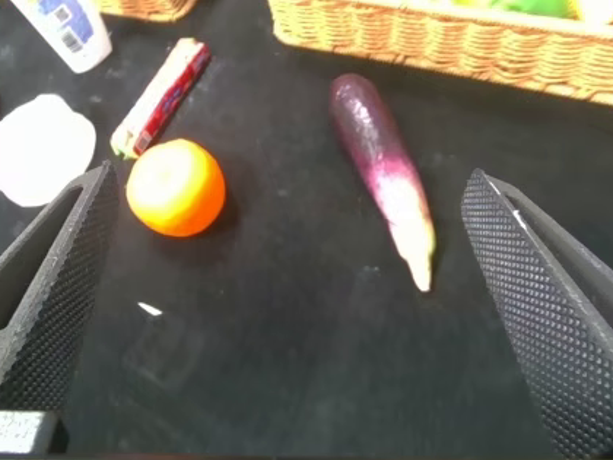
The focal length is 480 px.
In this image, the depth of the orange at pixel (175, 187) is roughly 34.6 cm.
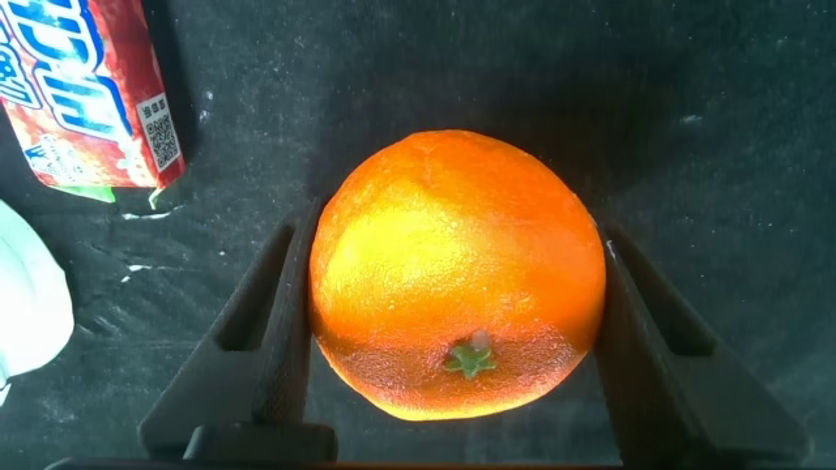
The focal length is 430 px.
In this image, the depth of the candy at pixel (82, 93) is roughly 8.8 cm.
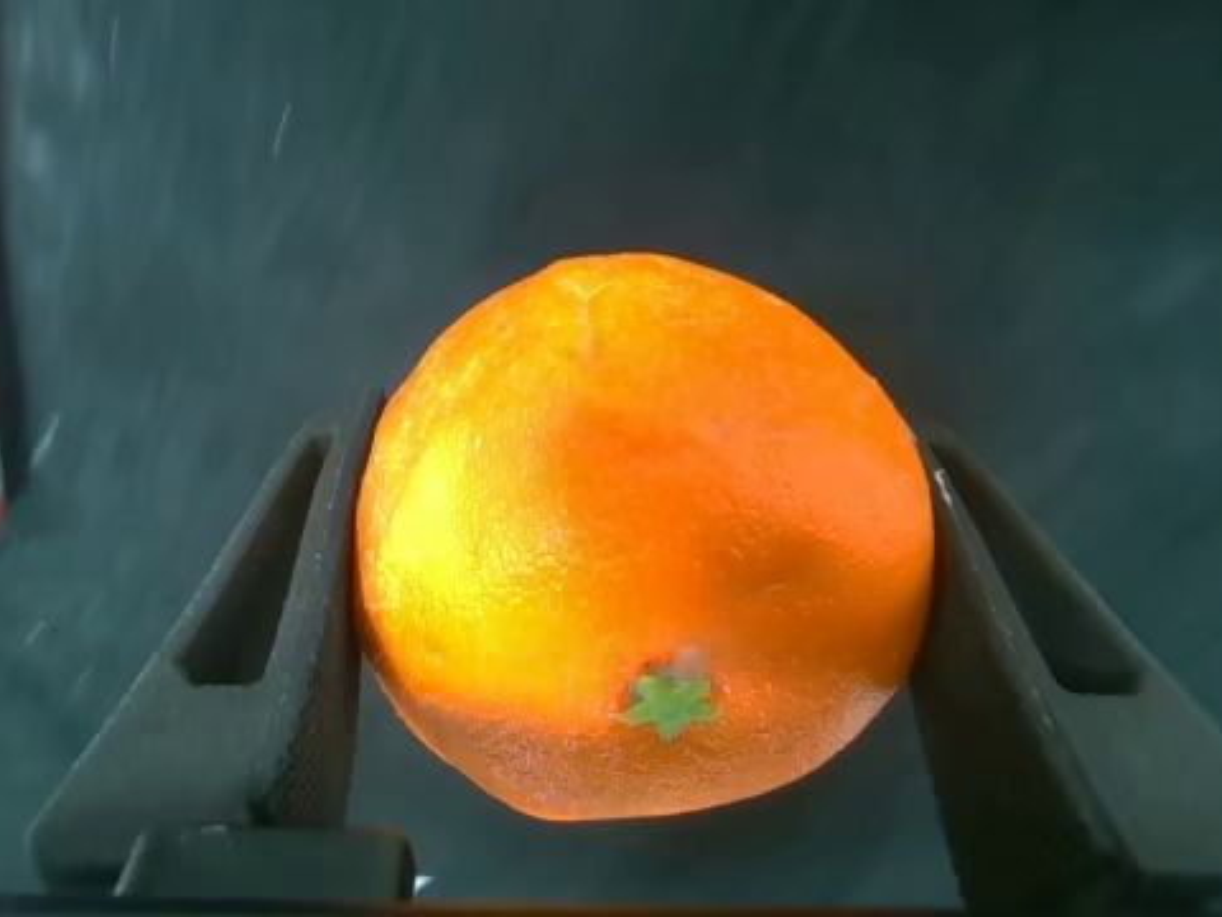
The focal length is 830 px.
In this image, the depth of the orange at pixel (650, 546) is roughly 8.2 cm.
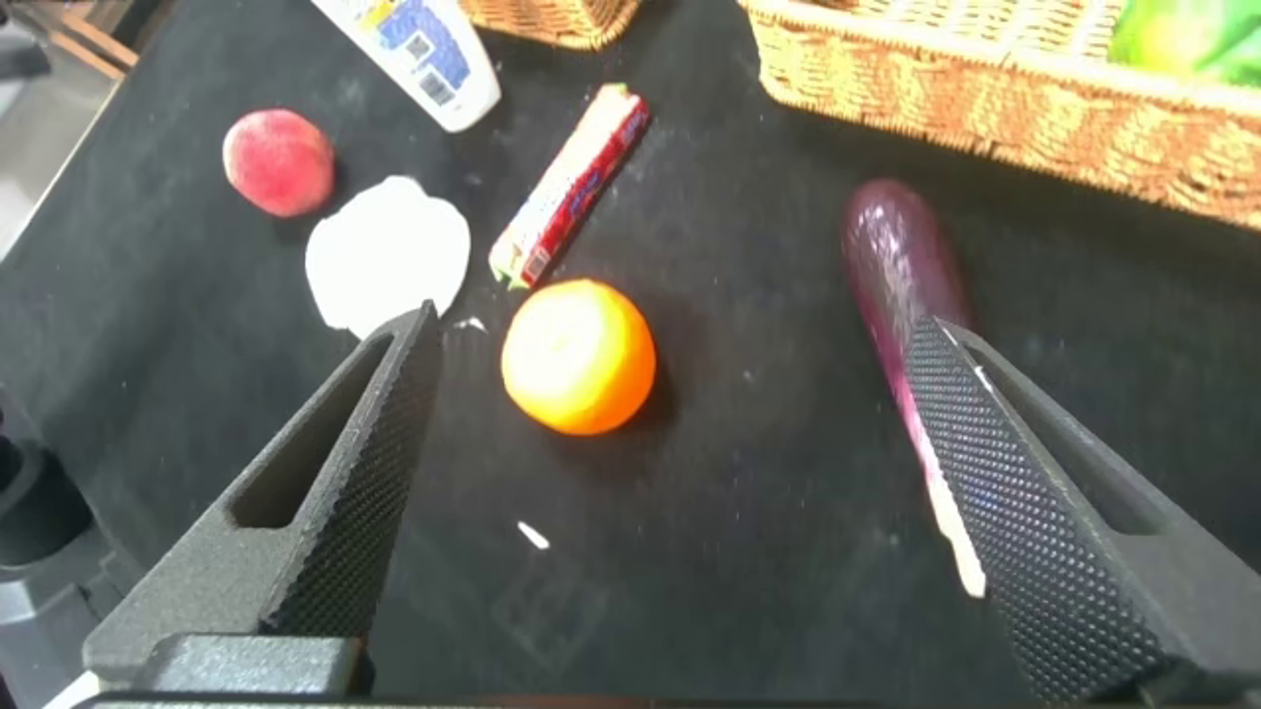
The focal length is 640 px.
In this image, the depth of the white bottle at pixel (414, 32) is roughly 37.4 cm.
